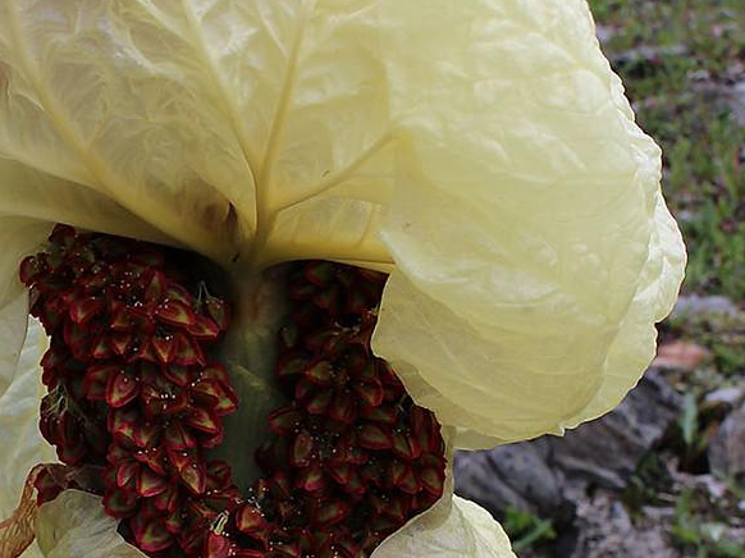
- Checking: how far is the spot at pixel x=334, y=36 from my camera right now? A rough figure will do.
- Approx. 38 centimetres
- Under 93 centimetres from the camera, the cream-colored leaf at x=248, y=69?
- Yes
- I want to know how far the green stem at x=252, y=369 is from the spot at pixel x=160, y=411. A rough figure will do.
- Approx. 2 centimetres
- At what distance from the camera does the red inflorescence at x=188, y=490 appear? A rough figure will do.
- Approx. 40 centimetres
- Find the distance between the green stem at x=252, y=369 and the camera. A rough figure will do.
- Approx. 41 centimetres
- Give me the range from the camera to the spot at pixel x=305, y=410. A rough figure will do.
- Approx. 41 centimetres
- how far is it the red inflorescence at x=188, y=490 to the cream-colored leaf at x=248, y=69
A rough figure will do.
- Approx. 8 centimetres
